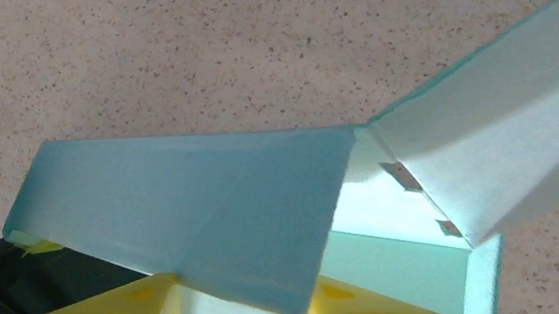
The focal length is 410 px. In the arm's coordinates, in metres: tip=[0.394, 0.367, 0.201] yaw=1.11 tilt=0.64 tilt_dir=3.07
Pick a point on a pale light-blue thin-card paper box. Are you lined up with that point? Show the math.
Pale light-blue thin-card paper box: pixel (255, 197)
Spot straight below the gripper: (236, 293)
Gap right in the picture ≈ 0.006 m
Gap up in the picture ≈ 0.022 m
Picture right, in the arm's axes = (cos(yaw), sin(yaw)) = (cos(1.11), sin(1.11)) = (0.445, 0.896)
Picture up, in the arm's axes = (-sin(yaw), cos(yaw)) = (-0.896, 0.445)
Move = gap right × picture right + gap up × picture up = 0.006 × (0.445, 0.896) + 0.022 × (-0.896, 0.445) = (-0.017, 0.015) m
Target = tip + move = (0.394, 0.367) + (-0.017, 0.015) = (0.377, 0.382) m
Length of the move = √((-0.017)² + 0.015²) = 0.023 m
Lined up (within 0.02 m)? 0.023 ≥ 0.02, so no
